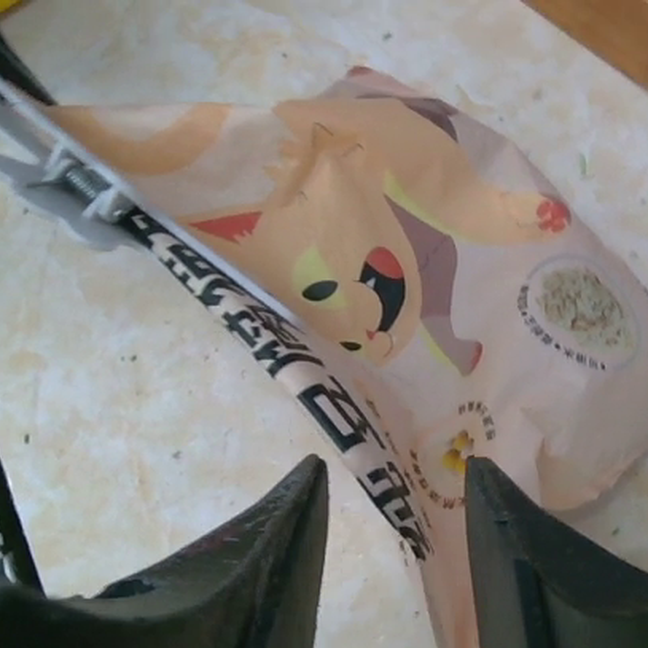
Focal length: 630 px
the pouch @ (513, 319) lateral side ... right
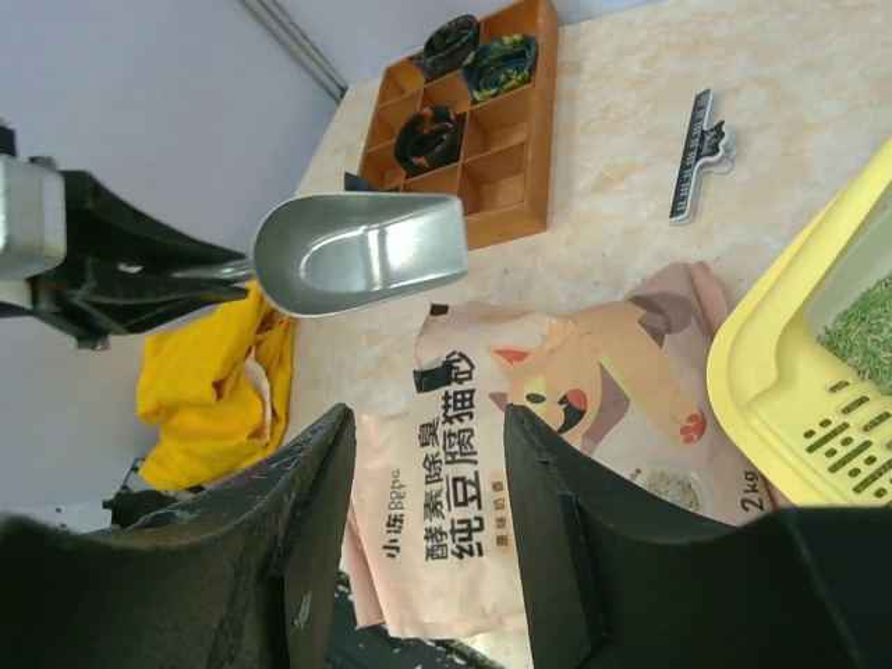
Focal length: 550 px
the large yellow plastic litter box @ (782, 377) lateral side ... right
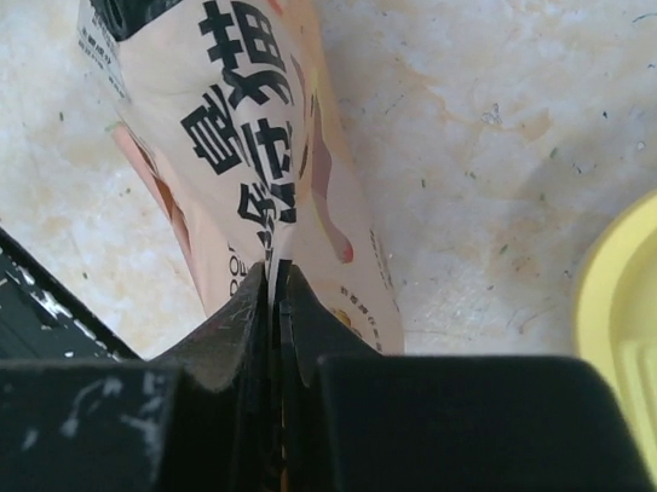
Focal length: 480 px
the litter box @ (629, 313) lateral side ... right
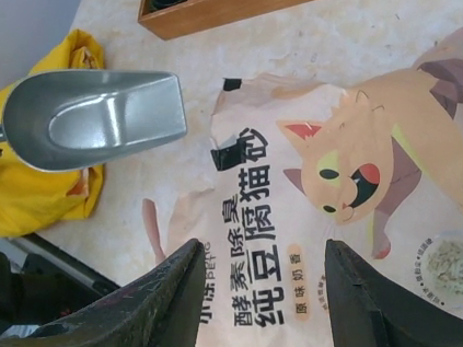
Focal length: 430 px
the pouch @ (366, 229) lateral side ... right
